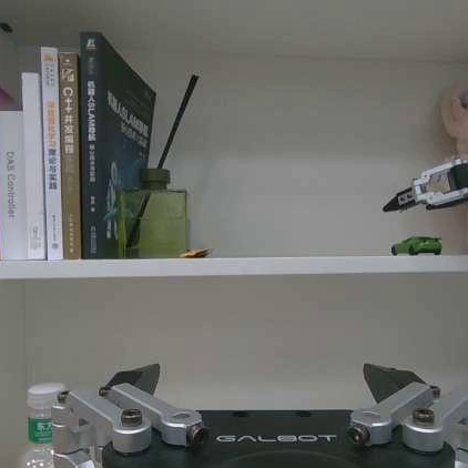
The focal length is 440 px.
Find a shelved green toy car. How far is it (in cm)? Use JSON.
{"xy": [416, 245], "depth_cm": 55.5}
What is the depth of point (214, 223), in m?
0.697
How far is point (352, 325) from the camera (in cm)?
72.6
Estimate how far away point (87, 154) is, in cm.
49.2
